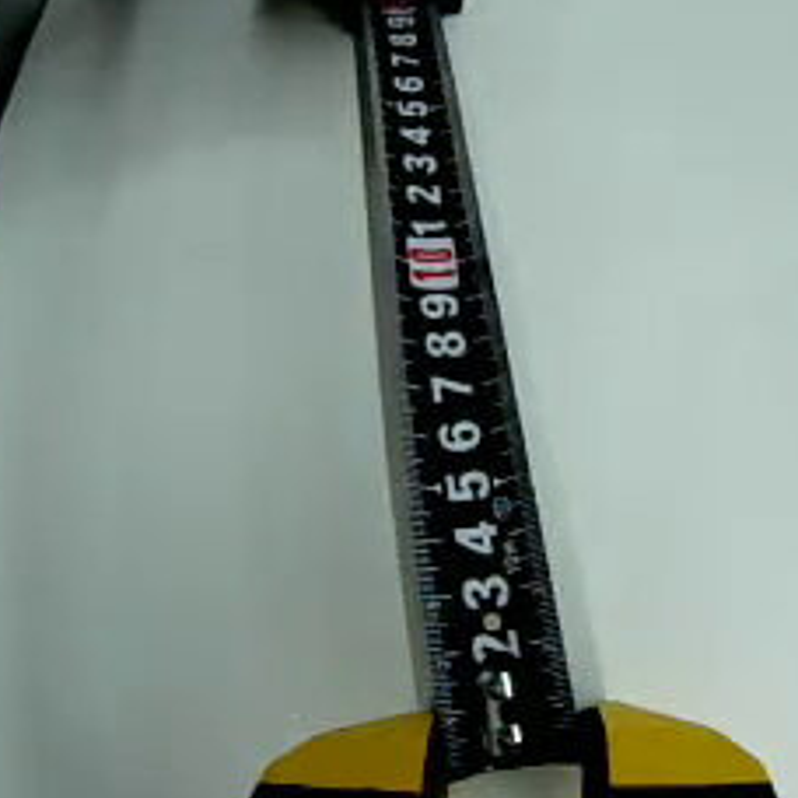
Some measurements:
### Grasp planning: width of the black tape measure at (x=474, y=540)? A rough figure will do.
2cm.

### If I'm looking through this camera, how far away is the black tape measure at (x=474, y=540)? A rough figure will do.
12cm.

